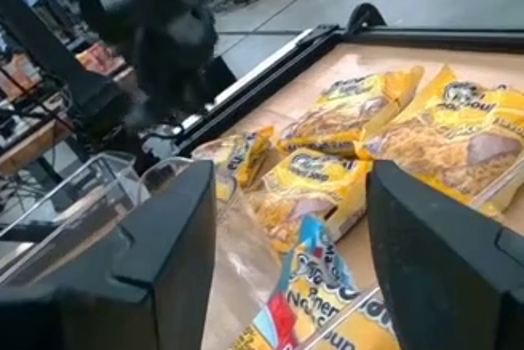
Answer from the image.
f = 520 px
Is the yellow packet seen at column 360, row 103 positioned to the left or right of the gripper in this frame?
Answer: From what I can see, right.
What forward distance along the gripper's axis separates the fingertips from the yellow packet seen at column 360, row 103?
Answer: About 38.6 cm, forward only.
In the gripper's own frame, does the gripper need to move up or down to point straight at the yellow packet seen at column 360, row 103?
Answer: Go down.
